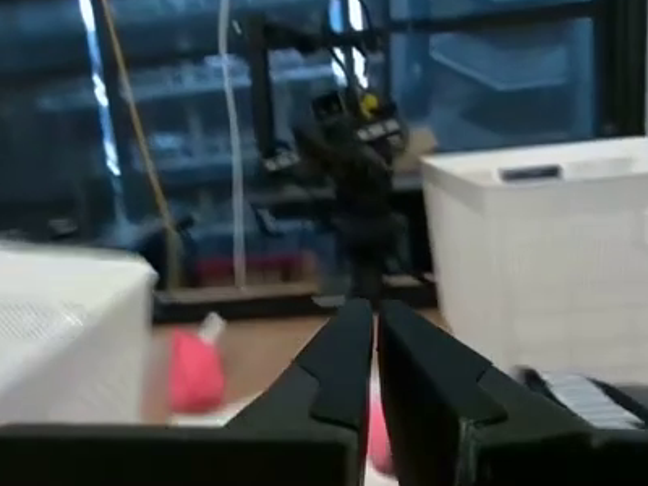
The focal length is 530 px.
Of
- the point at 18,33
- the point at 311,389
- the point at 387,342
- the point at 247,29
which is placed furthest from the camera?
the point at 18,33

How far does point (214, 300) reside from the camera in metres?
0.89

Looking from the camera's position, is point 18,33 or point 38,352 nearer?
point 38,352

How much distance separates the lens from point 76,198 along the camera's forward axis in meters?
3.19

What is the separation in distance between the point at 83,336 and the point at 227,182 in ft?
10.11

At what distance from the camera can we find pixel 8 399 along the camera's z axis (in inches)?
5.84

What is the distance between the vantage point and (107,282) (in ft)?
0.82

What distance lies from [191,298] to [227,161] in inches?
93.45

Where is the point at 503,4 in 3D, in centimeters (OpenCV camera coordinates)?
(104.7, -140.0, 305.6)

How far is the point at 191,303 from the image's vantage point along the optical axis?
0.89 metres

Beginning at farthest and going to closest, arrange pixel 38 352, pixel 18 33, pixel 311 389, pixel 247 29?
1. pixel 18 33
2. pixel 247 29
3. pixel 38 352
4. pixel 311 389

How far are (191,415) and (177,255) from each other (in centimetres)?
222.7

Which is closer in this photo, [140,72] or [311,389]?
[311,389]

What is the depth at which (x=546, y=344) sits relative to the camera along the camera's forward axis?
395 millimetres

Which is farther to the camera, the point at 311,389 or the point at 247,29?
the point at 247,29

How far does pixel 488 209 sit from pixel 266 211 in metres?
0.89

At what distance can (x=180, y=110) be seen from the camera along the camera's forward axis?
313.3 centimetres

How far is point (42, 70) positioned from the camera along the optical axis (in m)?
3.07

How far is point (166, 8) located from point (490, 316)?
315.7cm

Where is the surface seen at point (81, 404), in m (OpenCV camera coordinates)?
(-0.092, 0.061, 0.197)

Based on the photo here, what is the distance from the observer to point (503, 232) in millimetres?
376

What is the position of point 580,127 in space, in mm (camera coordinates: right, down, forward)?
(1556, -702, 3188)

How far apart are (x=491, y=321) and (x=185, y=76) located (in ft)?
9.97
